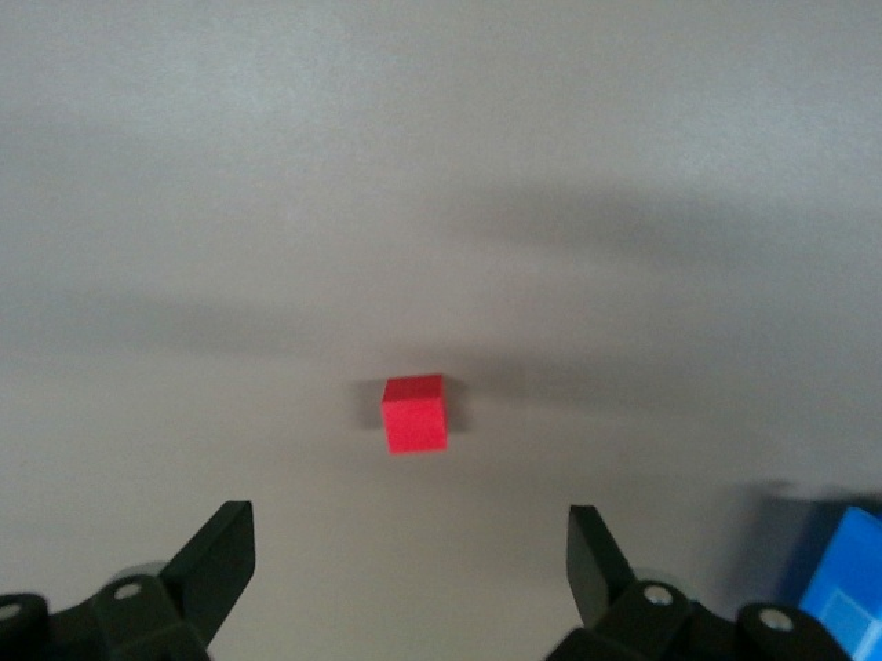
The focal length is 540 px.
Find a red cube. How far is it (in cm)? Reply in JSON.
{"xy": [415, 419], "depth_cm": 29.5}
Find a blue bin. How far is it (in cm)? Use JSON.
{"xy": [844, 595], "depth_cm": 31.0}
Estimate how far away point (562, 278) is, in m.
0.289
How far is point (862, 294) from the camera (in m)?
0.287
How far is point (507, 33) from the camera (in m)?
0.248
